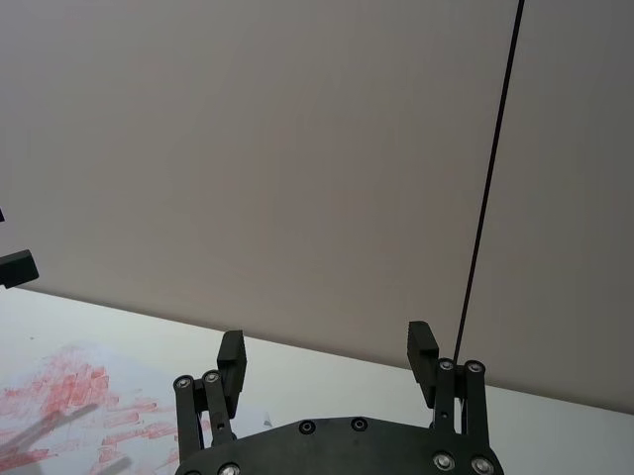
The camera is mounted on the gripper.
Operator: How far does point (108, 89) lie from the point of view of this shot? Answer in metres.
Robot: 0.463
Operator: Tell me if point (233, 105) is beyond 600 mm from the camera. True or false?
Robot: false
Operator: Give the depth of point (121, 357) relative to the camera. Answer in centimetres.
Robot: 44.7
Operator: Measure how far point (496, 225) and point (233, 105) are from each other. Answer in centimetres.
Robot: 29.0
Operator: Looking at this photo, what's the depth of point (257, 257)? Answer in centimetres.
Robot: 47.3
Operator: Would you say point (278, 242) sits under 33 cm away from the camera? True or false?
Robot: false
